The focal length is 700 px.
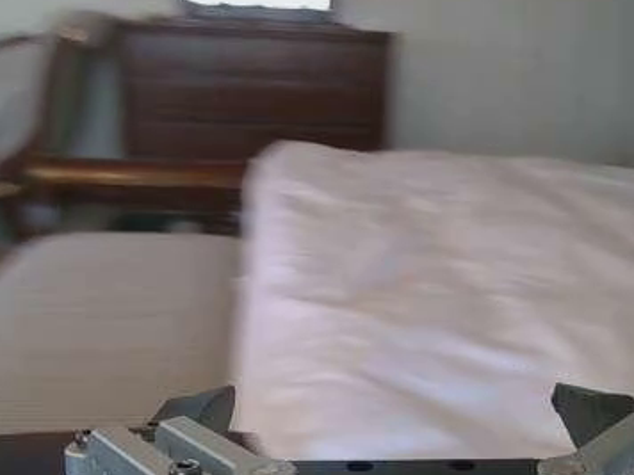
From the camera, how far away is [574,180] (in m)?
1.363

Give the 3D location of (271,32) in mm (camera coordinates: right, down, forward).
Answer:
(-186, -853, 2938)

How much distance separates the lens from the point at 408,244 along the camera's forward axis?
0.914 metres

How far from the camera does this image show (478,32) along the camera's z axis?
3499 mm

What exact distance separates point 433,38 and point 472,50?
0.706 feet

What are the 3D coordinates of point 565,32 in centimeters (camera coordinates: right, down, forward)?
(127.8, -105.6, 353.7)

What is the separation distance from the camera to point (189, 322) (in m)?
1.105

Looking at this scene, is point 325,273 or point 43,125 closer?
point 325,273

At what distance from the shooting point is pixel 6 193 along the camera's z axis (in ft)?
9.050

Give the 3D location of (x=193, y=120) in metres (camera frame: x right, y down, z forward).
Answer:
(-0.518, -0.497, 3.000)

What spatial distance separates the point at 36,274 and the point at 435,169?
759mm

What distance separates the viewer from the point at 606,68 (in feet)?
11.840

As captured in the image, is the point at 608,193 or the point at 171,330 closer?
the point at 171,330

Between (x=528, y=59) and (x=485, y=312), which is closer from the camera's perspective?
(x=485, y=312)

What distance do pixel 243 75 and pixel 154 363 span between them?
85.39 inches

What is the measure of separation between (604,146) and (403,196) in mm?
2942

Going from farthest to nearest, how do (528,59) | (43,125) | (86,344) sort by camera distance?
(528,59), (43,125), (86,344)

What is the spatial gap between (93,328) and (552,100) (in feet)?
10.262

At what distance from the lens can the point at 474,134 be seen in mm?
3654

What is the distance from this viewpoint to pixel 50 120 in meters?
2.742

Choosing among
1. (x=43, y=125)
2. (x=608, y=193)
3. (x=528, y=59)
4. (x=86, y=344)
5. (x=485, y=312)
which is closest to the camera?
(x=485, y=312)

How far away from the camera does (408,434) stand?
470 millimetres

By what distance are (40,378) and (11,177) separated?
6.662 feet
